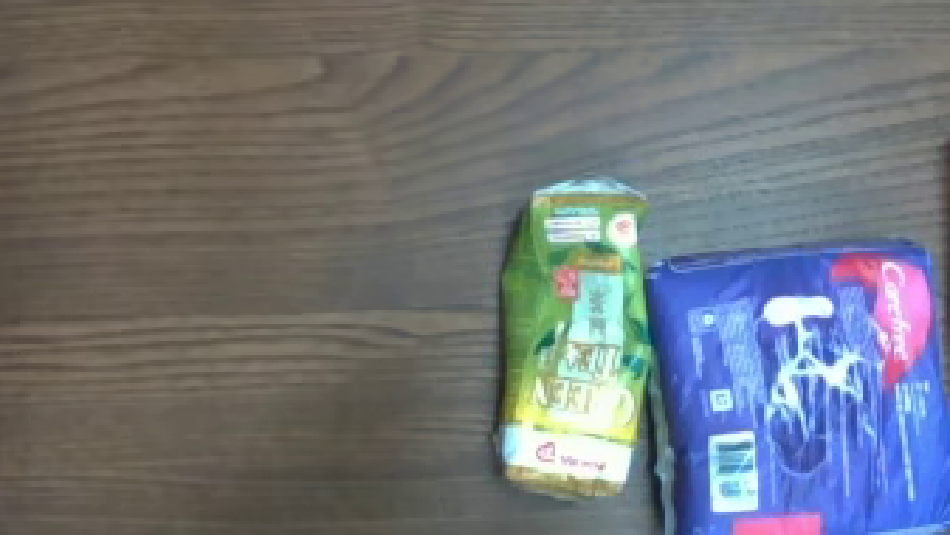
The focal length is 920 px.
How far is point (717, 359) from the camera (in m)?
0.381
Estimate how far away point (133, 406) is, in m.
0.426
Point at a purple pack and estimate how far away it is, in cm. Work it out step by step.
Position in the image: (807, 466)
Endpoints: (655, 414), (944, 386)
Size in the image = sqrt((944 - 655)^2 + (414 - 386)^2) = 290 px
True size ≈ 12.1 cm
Distance from the camera = focal length * true size / size in the image = 920 * 12.1 / 290 = 38.4 cm
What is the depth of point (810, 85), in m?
0.446
